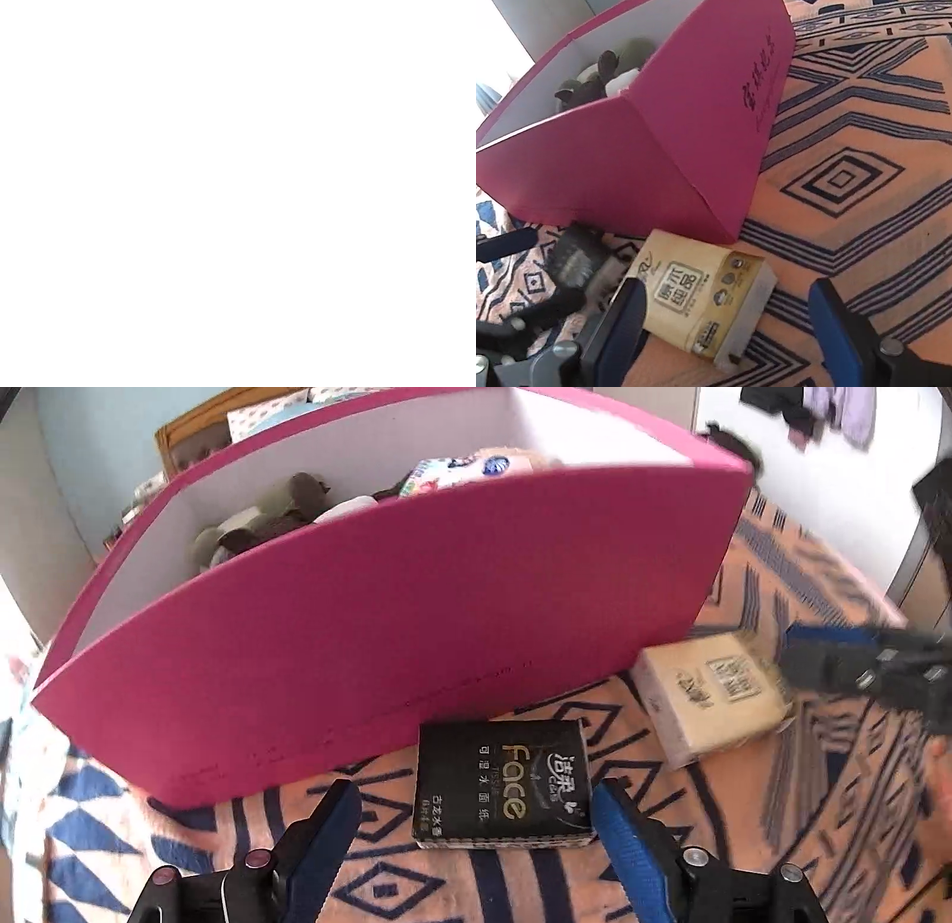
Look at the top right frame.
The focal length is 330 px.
[request] Estimate the camera's range to the orange blanket at (923, 145).
[reply] 6.3 inches
[request] Estimate the camera's range to the beige tissue pack at (704, 301).
[reply] 5.3 inches
[request] Estimate the camera's range to the surface at (742, 291).
[reply] 5.3 inches
[request] Estimate the camera's range to the surface at (740, 306).
[reply] 5.1 inches
